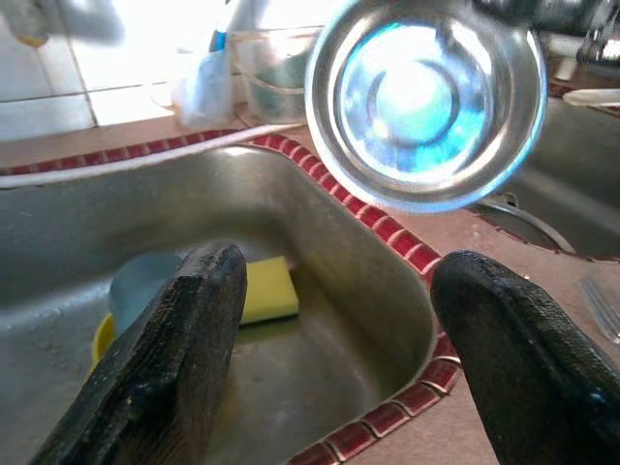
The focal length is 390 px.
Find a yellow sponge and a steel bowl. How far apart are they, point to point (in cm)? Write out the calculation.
Yellow sponge: pixel (272, 299), depth ≈ 40.4 cm
Steel bowl: pixel (427, 89), depth ≈ 26.7 cm
Gap across the image ≈ 20.9 cm
Depth gap = 40.4 - 26.7 = 13.7 cm
Distance = √(gap across the image² + depth gap²) = √(20.9² + 13.7²) = 25.0 cm
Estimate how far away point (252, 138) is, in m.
0.421
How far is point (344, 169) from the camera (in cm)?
25.9
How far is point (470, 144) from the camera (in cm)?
26.4
